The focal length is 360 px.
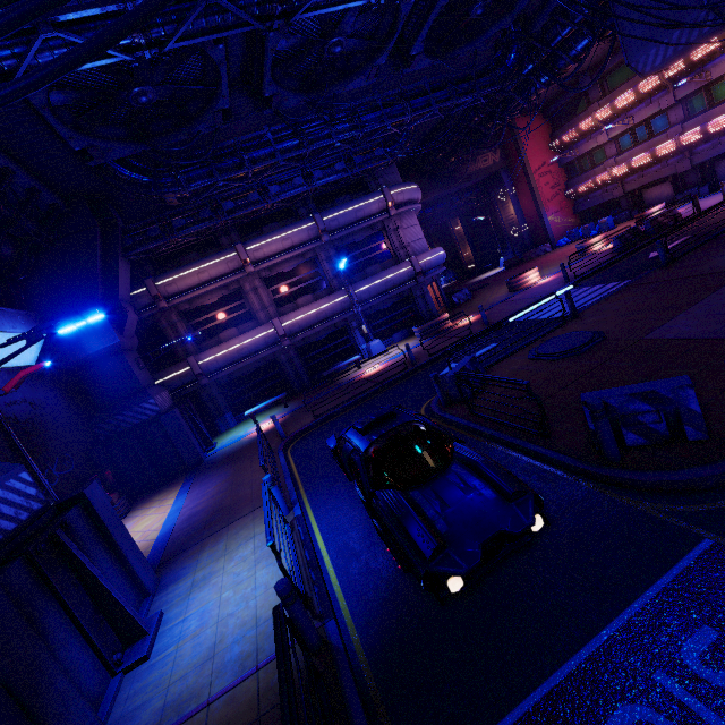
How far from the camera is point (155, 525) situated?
11883 millimetres

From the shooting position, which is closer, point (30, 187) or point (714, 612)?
point (714, 612)

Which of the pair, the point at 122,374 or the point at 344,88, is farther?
the point at 122,374

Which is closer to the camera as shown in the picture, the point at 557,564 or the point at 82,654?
the point at 557,564

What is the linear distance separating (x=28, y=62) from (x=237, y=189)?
42.4 feet

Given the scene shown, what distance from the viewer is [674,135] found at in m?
26.2

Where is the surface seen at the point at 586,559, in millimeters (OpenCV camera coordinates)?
(2893, 2542, 4688)

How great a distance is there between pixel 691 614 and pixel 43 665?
7769 mm

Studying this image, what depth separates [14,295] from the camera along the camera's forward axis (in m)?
14.0

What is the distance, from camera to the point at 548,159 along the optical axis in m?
34.8

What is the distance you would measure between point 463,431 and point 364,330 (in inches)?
553

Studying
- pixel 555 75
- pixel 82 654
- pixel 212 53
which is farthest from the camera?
pixel 555 75

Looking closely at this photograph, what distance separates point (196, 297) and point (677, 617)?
2247cm

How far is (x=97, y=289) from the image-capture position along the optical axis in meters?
15.7

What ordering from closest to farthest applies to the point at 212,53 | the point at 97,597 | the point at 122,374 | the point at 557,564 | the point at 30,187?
the point at 557,564 → the point at 97,597 → the point at 212,53 → the point at 30,187 → the point at 122,374

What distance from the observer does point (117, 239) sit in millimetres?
16375

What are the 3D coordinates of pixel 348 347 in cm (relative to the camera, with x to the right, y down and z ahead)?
(-94, -101, 2400)

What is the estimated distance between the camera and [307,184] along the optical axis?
19266mm

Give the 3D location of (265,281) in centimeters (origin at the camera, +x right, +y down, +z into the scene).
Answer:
(-594, -497, 2223)

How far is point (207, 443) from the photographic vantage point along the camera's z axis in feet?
61.2

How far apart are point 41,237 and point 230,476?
11969 millimetres

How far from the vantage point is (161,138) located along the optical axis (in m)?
12.5

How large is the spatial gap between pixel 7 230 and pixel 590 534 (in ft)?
61.3
